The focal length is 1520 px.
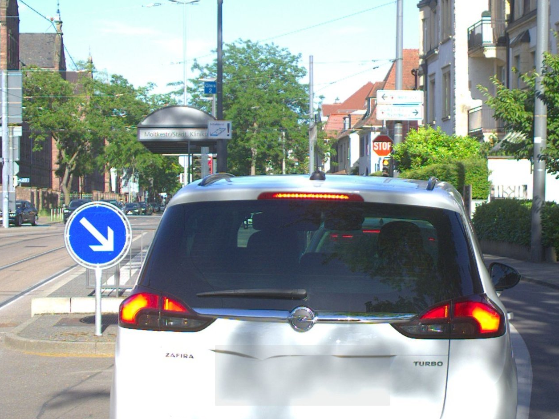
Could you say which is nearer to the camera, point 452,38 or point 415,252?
point 415,252

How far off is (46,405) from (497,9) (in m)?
57.7

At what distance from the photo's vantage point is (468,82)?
2649 inches

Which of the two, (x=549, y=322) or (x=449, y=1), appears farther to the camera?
(x=449, y=1)

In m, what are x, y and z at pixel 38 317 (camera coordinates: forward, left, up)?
(19.02, 3.01, -1.34)

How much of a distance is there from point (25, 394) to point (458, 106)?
59.6 metres

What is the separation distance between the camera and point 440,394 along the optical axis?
6.24 metres

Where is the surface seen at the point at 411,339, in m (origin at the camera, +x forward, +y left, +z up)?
(6.12, -0.53, -0.52)

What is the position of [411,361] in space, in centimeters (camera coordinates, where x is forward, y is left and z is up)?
(617, -53, -61)

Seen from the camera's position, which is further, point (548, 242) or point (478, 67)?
point (478, 67)

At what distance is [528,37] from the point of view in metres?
62.5

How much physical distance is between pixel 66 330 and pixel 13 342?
21.9 inches

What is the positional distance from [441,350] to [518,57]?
58.6 metres

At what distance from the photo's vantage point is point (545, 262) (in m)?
34.4

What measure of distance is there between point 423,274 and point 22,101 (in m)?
65.2

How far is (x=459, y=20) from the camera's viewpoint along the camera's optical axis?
229ft

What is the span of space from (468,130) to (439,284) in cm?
6147

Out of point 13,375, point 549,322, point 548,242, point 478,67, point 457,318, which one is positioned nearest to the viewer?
point 457,318

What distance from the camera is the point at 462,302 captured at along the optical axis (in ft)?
20.6

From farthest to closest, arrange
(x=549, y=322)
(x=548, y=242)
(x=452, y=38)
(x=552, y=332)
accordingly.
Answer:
1. (x=452, y=38)
2. (x=548, y=242)
3. (x=549, y=322)
4. (x=552, y=332)

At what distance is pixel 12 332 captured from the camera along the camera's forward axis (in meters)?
16.8

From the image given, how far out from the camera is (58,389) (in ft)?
39.7

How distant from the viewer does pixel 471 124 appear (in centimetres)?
6685
